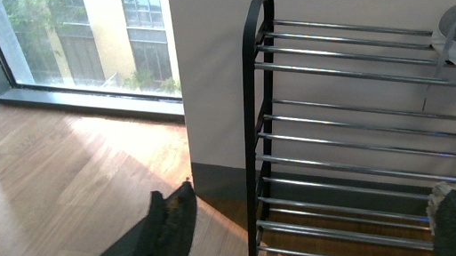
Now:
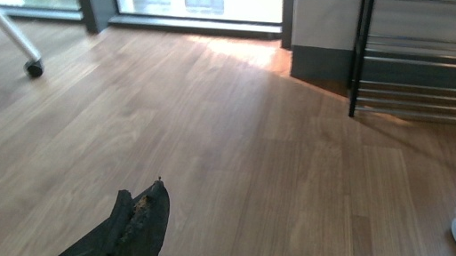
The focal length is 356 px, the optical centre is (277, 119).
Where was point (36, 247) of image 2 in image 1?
out of view
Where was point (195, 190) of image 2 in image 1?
out of view
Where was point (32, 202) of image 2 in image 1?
out of view
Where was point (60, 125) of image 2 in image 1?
out of view
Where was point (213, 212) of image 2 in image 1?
out of view
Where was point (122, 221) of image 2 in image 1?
on the gripper
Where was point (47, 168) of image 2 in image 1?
out of view
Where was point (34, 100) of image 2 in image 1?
out of view
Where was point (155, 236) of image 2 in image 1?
on the gripper
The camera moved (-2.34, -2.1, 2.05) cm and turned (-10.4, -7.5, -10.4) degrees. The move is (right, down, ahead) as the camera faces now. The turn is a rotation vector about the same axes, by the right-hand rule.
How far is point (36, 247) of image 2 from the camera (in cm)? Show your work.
In image 1: out of view, so can't triangulate
Depth by eye ~ 65.2 cm
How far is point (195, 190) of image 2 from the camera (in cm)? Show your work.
In image 1: out of view, so can't triangulate
Depth by eye ~ 73.9 cm
